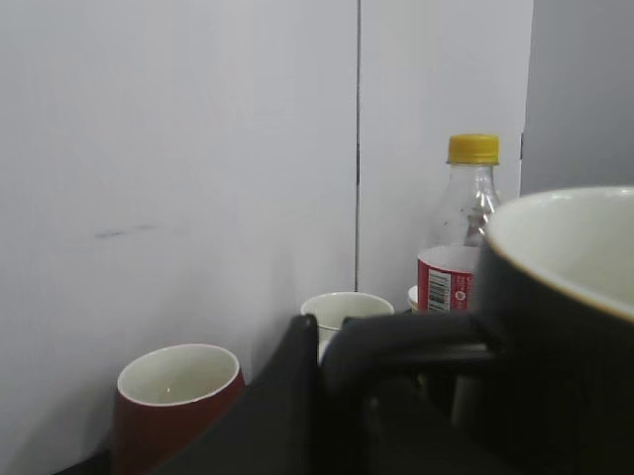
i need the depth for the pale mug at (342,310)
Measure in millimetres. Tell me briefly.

Roughly 452 millimeters.

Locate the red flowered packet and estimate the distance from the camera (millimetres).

There isn't a red flowered packet in this view.

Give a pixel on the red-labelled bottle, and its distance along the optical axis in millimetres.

(460,246), 304 millimeters

